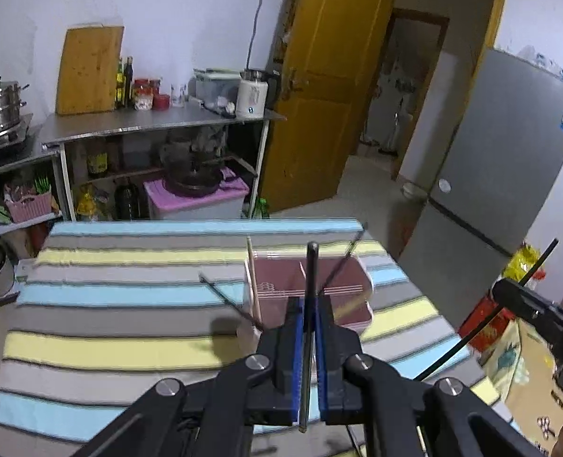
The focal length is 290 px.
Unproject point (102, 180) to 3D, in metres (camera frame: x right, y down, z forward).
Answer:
(-0.926, -0.244, 1.279)

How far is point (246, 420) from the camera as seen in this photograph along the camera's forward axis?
0.06 meters

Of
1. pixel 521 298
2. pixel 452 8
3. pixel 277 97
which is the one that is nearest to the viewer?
pixel 521 298

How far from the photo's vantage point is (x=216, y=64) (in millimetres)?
1486

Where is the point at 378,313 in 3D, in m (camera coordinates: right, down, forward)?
(0.167, 0.149, 0.471)

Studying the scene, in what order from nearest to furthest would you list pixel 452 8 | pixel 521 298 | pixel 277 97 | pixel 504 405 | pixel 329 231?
1. pixel 521 298
2. pixel 504 405
3. pixel 329 231
4. pixel 277 97
5. pixel 452 8

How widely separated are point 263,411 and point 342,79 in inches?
77.48

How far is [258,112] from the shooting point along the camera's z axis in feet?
4.44

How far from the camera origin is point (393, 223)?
226.3 centimetres

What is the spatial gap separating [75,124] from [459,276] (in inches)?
72.99

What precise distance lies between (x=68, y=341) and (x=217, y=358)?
0.22 meters

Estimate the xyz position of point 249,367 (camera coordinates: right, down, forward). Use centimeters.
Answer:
(-1.0, 4.1, 7.9)

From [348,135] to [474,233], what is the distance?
51.45 inches

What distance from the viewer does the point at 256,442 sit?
0.27 m

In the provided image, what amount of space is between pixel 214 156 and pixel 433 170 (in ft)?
7.51

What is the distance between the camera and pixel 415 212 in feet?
8.33

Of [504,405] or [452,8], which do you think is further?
[452,8]

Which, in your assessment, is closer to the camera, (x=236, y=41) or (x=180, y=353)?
(x=180, y=353)

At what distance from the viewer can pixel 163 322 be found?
1.252ft

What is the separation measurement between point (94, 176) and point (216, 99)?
2.478 feet

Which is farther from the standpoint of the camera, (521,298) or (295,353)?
(521,298)

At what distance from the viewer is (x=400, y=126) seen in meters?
3.75

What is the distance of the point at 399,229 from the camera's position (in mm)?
2216
